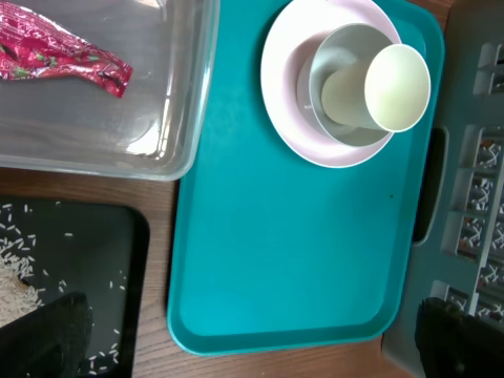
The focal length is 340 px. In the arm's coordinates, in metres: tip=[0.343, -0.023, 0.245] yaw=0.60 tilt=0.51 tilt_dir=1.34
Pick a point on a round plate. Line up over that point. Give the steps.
Round plate: at (311, 17)
Going straight down, the gripper lands at: (153, 195)
Error right in the image: about 0.161 m
Error up in the image: about 0.183 m
Image right, in the arm's axes = (cos(yaw), sin(yaw)) = (cos(0.60), sin(0.60)) = (0.825, 0.565)
Image up, in the arm's axes = (-sin(yaw), cos(yaw)) = (-0.565, 0.825)
Move = error right * image right + error up * image up = 0.161 * (0.825, 0.565) + 0.183 * (-0.565, 0.825) = (0.029, 0.242) m
Goal = tip + move = (0.343, -0.023) + (0.029, 0.242) = (0.372, 0.219) m
Distance to move = sqrt(0.029^2 + 0.242^2) = 0.244 m
Lined up before moving (within 0.02 m)? 0.244 >= 0.02, so no
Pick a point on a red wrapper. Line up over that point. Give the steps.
Red wrapper: at (21, 47)
Going straight down, the gripper lands at: (153, 195)
Error right in the image: about -0.095 m
Error up in the image: about 0.118 m
Image right, in the arm's axes = (cos(yaw), sin(yaw)) = (cos(0.60), sin(0.60)) = (0.825, 0.565)
Image up, in the arm's axes = (-sin(yaw), cos(yaw)) = (-0.565, 0.825)
Move = error right * image right + error up * image up = -0.095 * (0.825, 0.565) + 0.118 * (-0.565, 0.825) = (-0.145, 0.044) m
Goal = tip + move = (0.343, -0.023) + (-0.145, 0.044) = (0.198, 0.021) m
Distance to move = sqrt((-0.145)^2 + 0.044^2) = 0.152 m
Lined up before moving (within 0.02 m)? 0.152 >= 0.02, so no
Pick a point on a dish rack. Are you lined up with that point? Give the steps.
Dish rack: at (481, 190)
Going straight down, the gripper lands at: (153, 195)
Error right in the image: about 0.346 m
Error up in the image: about 0.001 m
Image right, in the arm's axes = (cos(yaw), sin(yaw)) = (cos(0.60), sin(0.60)) = (0.825, 0.565)
Image up, in the arm's axes = (-sin(yaw), cos(yaw)) = (-0.565, 0.825)
Move = error right * image right + error up * image up = 0.346 * (0.825, 0.565) + 0.001 * (-0.565, 0.825) = (0.285, 0.196) m
Goal = tip + move = (0.343, -0.023) + (0.285, 0.196) = (0.628, 0.173) m
Distance to move = sqrt(0.285^2 + 0.196^2) = 0.346 m
Lined up (within 0.02 m)? 0.346 >= 0.02, so no
